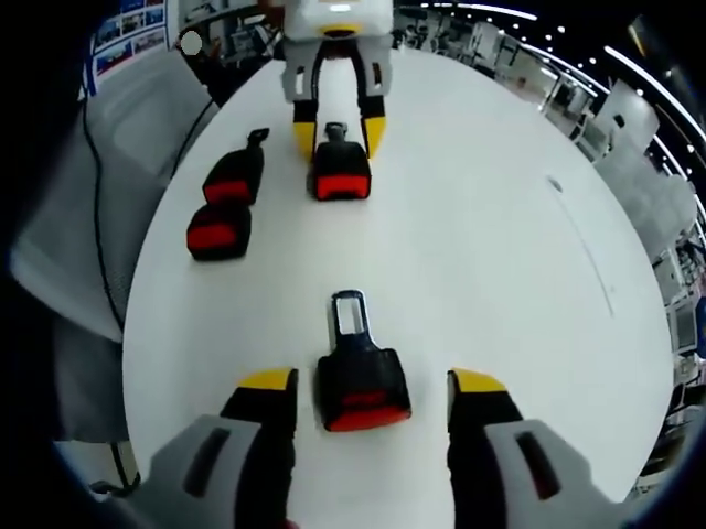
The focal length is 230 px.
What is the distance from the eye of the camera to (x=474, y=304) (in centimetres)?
17.2

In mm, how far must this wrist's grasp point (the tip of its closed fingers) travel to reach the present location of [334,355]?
23

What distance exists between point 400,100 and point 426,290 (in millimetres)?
384

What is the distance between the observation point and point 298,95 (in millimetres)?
159

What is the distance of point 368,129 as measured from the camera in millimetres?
192

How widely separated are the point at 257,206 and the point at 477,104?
1.986 ft

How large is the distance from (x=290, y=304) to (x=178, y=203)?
0.605ft

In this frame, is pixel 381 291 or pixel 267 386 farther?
pixel 381 291

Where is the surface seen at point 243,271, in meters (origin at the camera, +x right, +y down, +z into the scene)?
(-0.091, 0.001, 0.165)

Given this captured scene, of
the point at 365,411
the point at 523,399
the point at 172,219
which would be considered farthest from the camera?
the point at 172,219

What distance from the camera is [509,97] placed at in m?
0.651

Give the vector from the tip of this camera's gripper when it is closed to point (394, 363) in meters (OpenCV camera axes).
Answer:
(0.015, -0.009, 0.000)

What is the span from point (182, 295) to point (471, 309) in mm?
234

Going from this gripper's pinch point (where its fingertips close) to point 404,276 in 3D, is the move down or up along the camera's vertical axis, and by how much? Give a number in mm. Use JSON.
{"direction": "up", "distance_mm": 57}

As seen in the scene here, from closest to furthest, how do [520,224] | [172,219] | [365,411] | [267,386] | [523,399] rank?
[267,386], [365,411], [523,399], [172,219], [520,224]

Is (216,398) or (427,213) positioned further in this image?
(427,213)

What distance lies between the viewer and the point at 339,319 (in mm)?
146

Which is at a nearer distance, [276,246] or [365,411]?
[365,411]

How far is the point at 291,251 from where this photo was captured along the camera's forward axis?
17.7cm

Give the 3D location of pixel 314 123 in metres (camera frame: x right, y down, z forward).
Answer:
(-0.042, -0.135, 0.182)

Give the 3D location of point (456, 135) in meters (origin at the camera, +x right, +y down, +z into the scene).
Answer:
(0.154, -0.219, 0.309)

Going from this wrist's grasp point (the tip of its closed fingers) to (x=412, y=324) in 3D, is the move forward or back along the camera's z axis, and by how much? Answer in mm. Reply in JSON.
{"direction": "forward", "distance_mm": 35}

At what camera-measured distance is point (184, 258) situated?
0.164m

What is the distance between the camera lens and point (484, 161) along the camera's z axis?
0.923 ft

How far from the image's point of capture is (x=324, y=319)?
156 millimetres

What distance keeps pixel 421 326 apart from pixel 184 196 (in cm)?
27.2

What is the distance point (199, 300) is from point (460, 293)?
0.207 m
